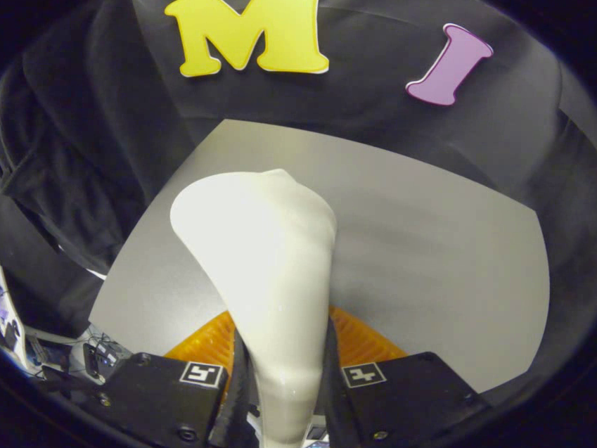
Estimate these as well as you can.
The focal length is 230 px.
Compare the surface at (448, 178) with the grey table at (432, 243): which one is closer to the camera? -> the grey table at (432, 243)
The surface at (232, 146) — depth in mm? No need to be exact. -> 241 millimeters
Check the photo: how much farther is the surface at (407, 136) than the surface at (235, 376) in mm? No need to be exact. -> 464 millimeters
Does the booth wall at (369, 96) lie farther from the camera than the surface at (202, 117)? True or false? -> false
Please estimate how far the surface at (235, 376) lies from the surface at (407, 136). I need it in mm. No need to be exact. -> 661 millimeters
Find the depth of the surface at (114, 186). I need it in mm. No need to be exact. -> 167 millimeters
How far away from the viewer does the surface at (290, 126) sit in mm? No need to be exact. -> 542 millimeters
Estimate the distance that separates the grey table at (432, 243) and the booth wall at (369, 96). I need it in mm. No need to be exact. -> 446 millimeters
